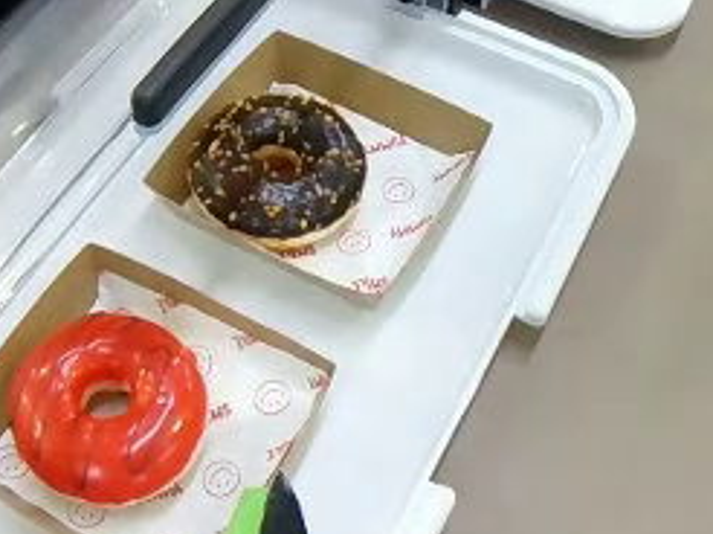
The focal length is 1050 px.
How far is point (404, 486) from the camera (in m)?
0.462
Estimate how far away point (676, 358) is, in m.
0.536
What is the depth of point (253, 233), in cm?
51.0
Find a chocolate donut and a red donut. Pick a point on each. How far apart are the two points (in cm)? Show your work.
Chocolate donut: pixel (276, 166), depth ≈ 53.4 cm
Red donut: pixel (123, 457), depth ≈ 42.1 cm
Offset in the image plane ≈ 13.3 cm
Depth offset = 53.4 − 42.1 = 11.3 cm
Straight-line distance = √(offset in the image plane² + depth offset²) = √(13.3² + 11.3²) = 17.5 cm
